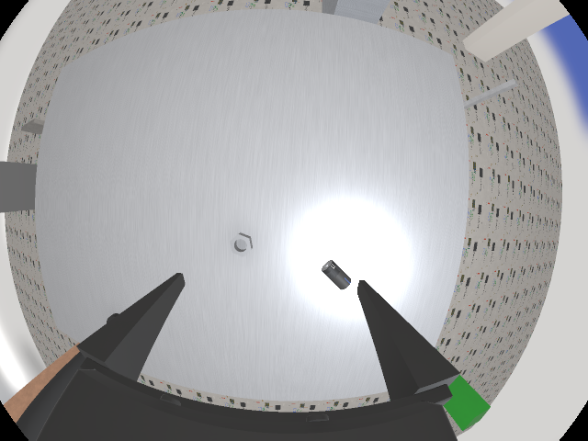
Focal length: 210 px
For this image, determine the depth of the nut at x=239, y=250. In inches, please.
13 inches
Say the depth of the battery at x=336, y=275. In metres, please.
0.33 metres
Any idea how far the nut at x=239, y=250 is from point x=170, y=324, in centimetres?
24 centimetres
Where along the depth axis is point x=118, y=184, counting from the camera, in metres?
0.32 metres
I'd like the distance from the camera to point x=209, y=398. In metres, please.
1.39 metres
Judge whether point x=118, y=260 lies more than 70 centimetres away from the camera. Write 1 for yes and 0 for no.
0
